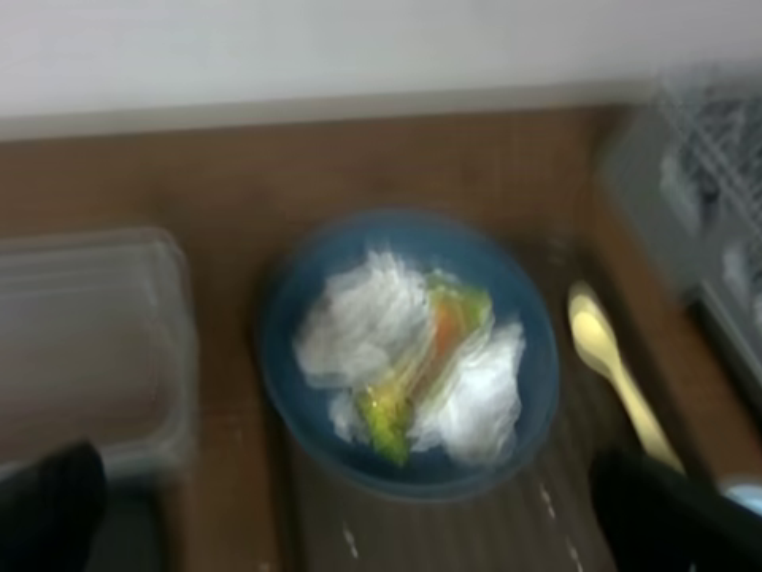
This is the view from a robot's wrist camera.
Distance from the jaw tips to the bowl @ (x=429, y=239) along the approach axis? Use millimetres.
About 304 mm.
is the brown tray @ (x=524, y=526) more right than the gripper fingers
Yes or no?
Yes.
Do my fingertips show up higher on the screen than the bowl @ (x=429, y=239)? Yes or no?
No.
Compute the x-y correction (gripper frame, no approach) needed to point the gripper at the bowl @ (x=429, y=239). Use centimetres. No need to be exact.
Right by 6 cm; down by 7 cm.
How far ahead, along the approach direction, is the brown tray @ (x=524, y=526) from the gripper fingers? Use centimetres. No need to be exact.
About 16 cm.
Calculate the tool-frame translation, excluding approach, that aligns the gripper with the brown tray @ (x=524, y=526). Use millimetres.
Right by 118 mm; down by 219 mm.
